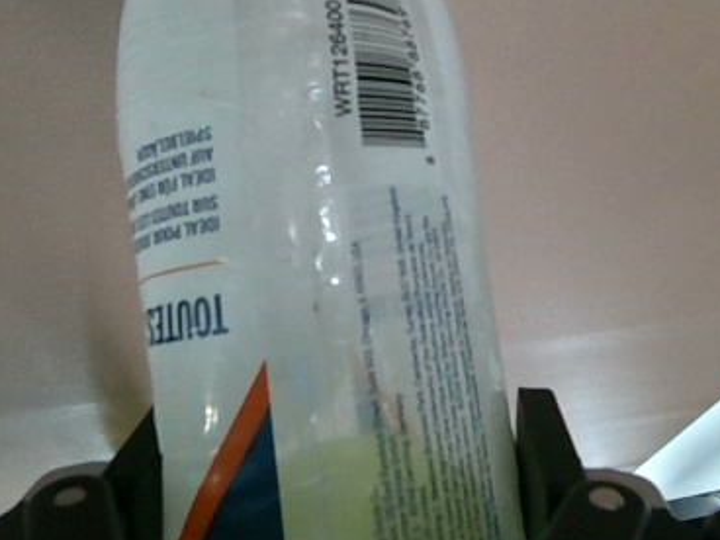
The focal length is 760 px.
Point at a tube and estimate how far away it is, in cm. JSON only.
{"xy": [312, 310], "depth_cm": 12.0}
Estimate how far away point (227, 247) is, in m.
0.12
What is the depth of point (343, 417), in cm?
11.9
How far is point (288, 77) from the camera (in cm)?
12.5
